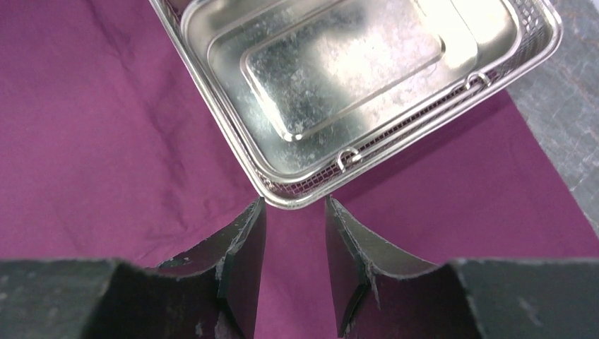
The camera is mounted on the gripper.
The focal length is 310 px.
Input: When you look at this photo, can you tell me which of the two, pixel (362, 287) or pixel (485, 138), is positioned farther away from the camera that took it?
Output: Pixel (485, 138)
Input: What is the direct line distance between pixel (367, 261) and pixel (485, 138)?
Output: Approximately 10.5 in
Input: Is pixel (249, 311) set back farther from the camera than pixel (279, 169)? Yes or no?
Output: No
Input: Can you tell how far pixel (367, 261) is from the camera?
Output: Approximately 2.9 in
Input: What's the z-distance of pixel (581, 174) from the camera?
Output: Approximately 11.2 in
